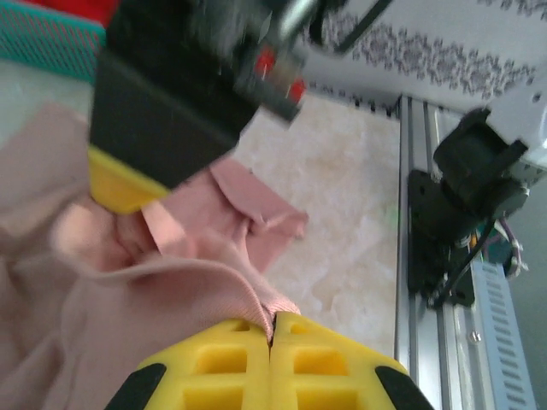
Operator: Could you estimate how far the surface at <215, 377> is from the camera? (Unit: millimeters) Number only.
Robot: 61
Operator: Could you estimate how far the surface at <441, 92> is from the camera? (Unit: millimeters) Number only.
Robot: 600
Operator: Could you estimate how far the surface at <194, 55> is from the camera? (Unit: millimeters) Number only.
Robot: 125
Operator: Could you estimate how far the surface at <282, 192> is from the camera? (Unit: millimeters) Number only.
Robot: 417
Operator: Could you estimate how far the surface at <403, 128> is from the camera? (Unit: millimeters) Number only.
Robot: 553
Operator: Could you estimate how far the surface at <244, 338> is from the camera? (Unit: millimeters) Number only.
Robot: 75
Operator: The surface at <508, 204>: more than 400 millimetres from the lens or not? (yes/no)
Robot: No.
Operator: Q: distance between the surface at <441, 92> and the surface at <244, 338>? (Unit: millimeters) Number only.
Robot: 658
